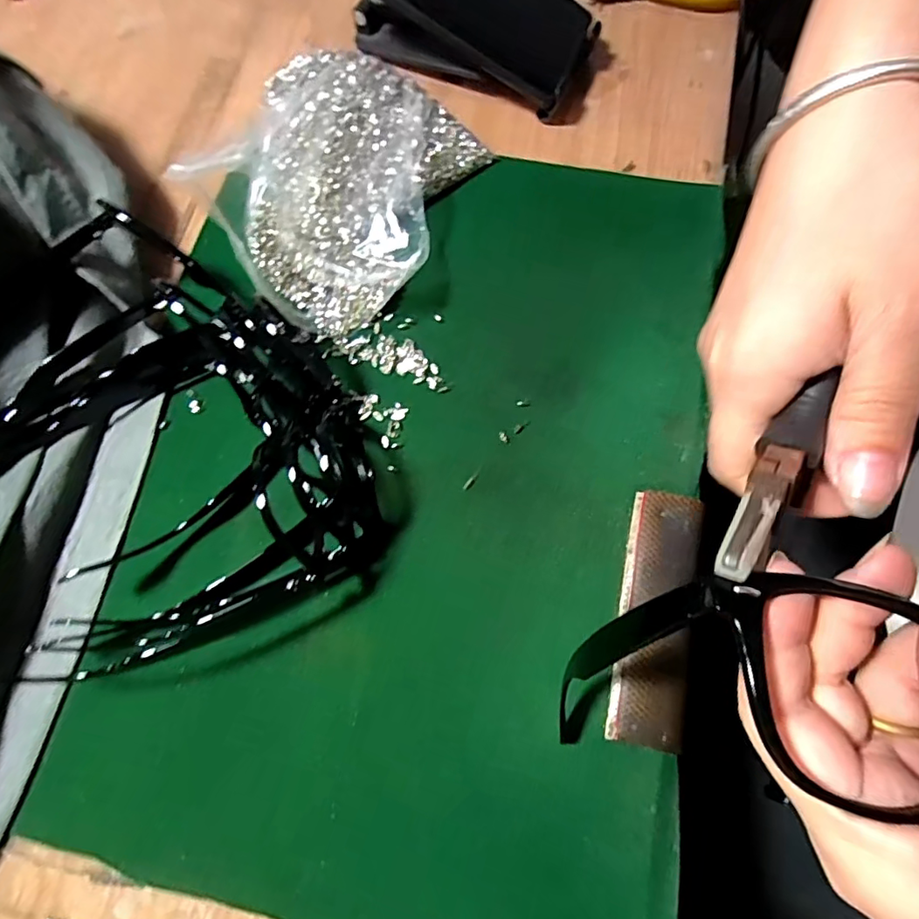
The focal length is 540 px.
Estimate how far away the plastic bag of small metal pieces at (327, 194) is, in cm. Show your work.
Edge pixels: (256, 292), (442, 106)
Real size ≈ 15.6 cm
Size in the image = √((442 − 256)² + (292 − 106)²) = 263 px
Depth = focal length × real size / size in the image = 540 × 15.6 / 263 = 32.0 cm
